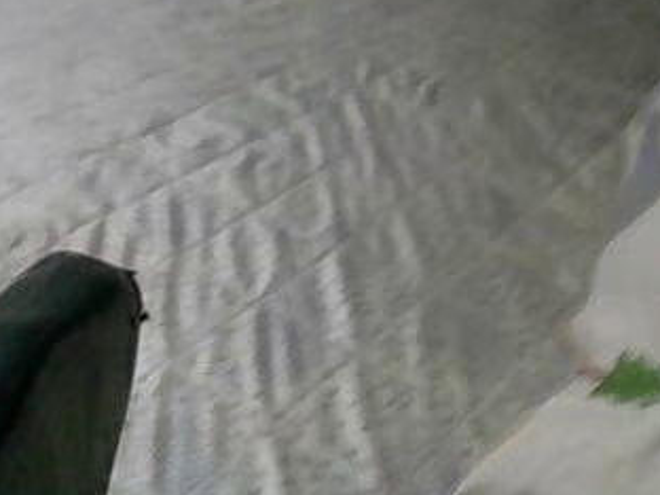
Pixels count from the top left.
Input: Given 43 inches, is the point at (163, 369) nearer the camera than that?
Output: Yes
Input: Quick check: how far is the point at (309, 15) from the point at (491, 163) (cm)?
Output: Approximately 41.7 centimetres
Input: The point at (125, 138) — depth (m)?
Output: Approximately 0.911 metres
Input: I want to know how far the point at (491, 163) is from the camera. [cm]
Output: Approximately 88.8 centimetres
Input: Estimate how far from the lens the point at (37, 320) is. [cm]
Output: Approximately 7.8 centimetres
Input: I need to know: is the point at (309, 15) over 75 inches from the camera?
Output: No
